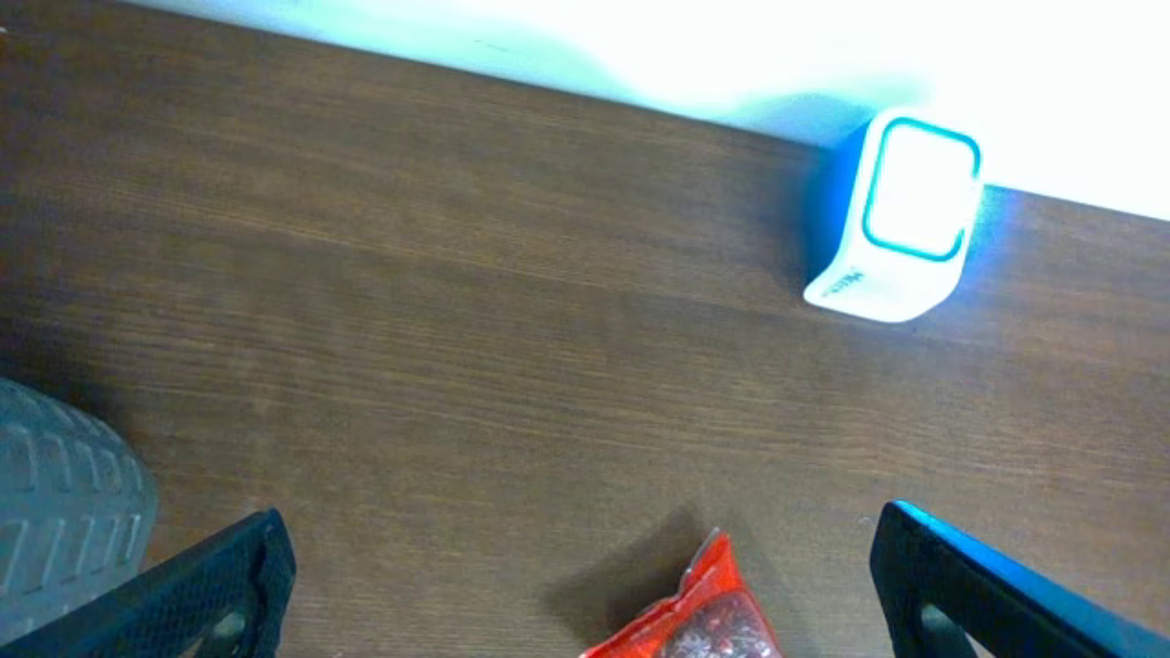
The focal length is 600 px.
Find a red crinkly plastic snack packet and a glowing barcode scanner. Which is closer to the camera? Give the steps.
Red crinkly plastic snack packet: pixel (701, 624), depth ≈ 33.0 cm
Glowing barcode scanner: pixel (904, 185), depth ≈ 38.4 cm
Comparison: 33.0 < 38.4
Closer: red crinkly plastic snack packet
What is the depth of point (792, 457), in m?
0.40
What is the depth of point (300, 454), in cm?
34.5
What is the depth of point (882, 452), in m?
0.41
